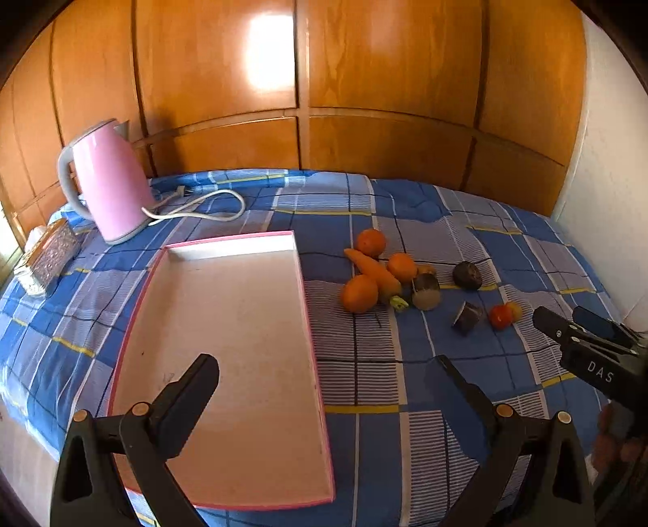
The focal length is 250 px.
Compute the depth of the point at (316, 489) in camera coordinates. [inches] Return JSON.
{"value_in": 5.4}
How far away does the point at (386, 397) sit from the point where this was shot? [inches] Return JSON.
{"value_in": 7.7}
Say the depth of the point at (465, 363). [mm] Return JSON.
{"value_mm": 214}
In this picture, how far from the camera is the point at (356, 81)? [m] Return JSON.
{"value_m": 0.364}
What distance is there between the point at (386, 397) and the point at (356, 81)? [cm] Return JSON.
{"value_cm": 51.7}
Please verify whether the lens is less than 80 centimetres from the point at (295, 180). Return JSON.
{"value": true}
